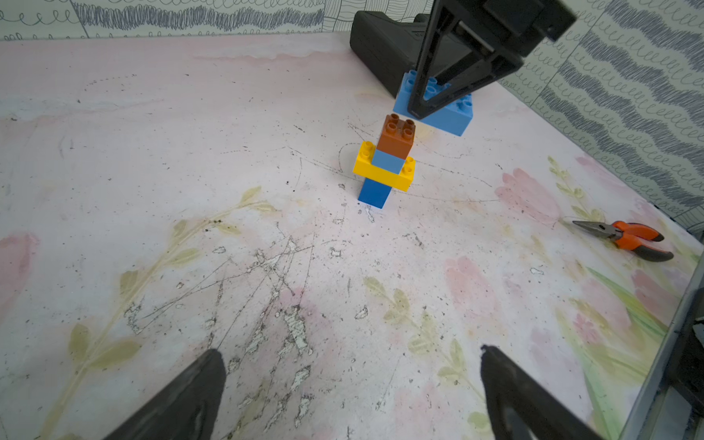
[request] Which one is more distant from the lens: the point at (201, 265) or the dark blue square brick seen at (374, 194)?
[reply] the dark blue square brick seen at (374, 194)
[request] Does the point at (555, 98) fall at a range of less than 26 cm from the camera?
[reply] no
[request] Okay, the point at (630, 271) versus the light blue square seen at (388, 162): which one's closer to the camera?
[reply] the light blue square seen at (388, 162)
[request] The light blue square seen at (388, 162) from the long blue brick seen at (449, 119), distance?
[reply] ~7.0 cm
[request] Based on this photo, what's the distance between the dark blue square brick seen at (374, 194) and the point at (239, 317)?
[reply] ~18.1 cm
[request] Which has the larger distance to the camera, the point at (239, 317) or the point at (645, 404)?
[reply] the point at (645, 404)
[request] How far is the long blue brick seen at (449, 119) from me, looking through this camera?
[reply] ~22.0 cm
